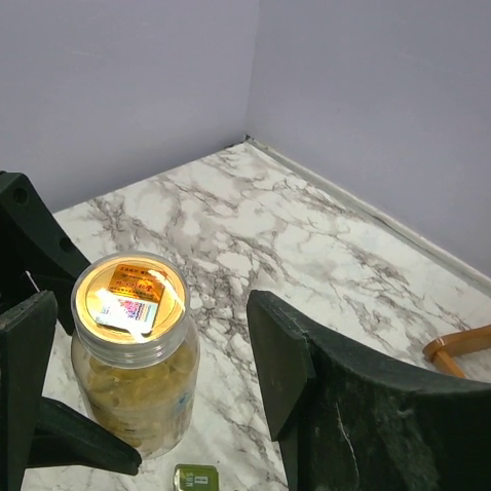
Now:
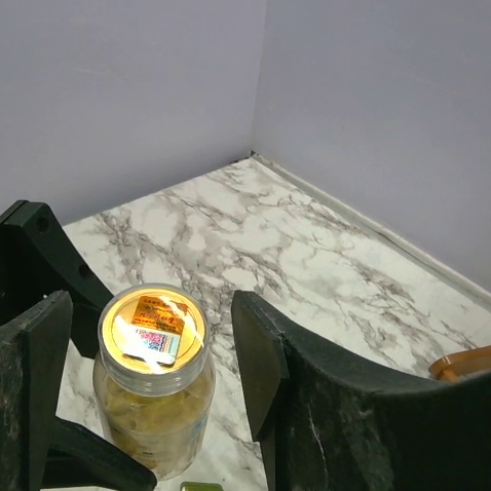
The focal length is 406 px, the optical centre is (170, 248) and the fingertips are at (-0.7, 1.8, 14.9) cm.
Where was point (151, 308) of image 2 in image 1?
[128, 276]
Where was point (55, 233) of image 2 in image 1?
[35, 205]
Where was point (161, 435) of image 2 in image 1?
[144, 410]
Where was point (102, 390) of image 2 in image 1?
[83, 369]
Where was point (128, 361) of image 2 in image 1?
[103, 331]
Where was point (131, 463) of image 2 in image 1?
[114, 441]
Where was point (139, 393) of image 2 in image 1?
[120, 367]
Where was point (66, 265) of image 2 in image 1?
[46, 238]
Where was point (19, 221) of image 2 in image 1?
out of view
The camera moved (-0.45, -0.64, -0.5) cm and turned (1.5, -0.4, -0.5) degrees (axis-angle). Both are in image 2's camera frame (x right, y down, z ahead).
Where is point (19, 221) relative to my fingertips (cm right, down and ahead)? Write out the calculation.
In image 1: out of view, so can't triangulate
Depth ≈ 18.8 cm
Right of the camera = (x - centre x) · depth / focal length = (19 - 170) · 18.8 / 406 = -7.0 cm
Down from the camera = (y - centre y) · depth / focal length = (221 - 248) · 18.8 / 406 = -1.3 cm
Offset = (right, down, depth) - fingertips = (-7.0, -1.3, 18.8) - (-0.7, 1.8, 14.9) = (-6.3, -3.1, 3.9) cm
Between the fingers? no
